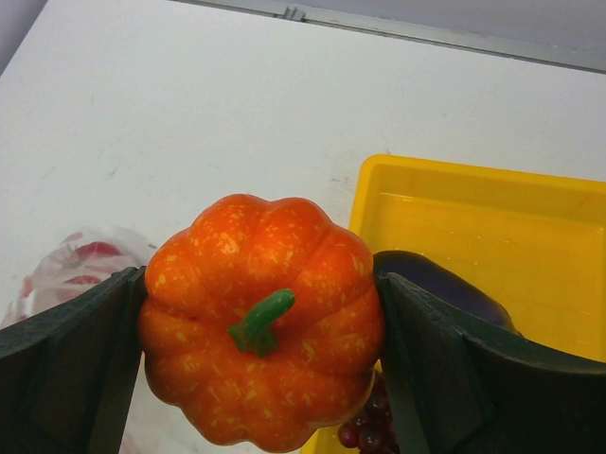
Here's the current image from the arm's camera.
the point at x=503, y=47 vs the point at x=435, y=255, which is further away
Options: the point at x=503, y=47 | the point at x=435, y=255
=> the point at x=503, y=47
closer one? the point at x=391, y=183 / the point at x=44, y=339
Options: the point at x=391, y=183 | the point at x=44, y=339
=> the point at x=44, y=339
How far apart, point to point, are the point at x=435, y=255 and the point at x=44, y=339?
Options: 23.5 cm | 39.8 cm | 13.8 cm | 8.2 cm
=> 39.8 cm
